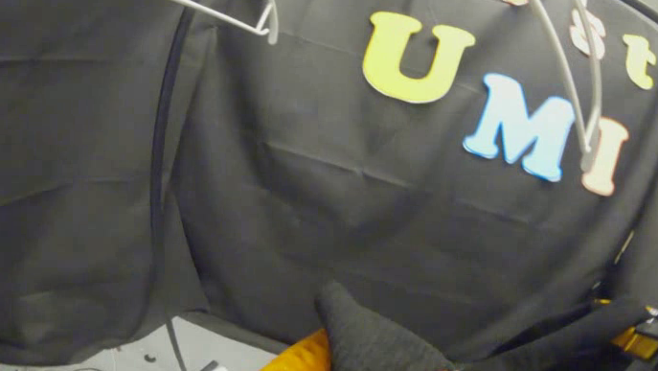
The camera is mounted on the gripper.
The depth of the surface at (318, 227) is 0.966 meters.
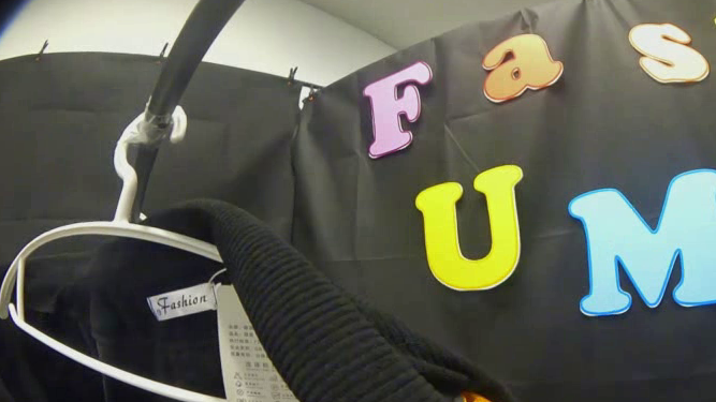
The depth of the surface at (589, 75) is 0.632 meters.
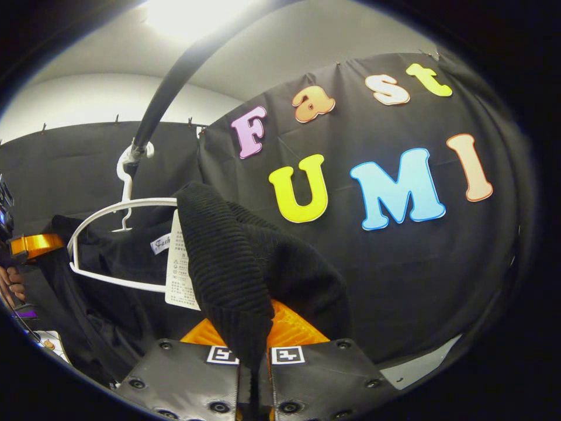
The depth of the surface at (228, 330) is 0.068 meters.
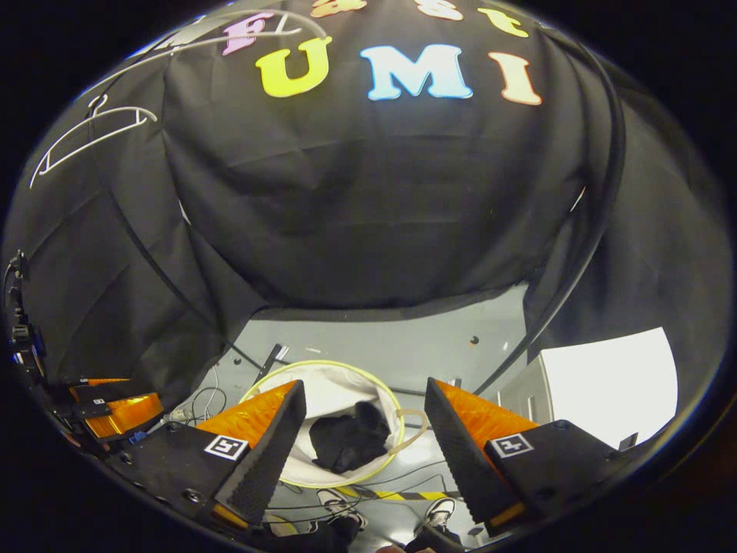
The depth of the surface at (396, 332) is 1.132 meters.
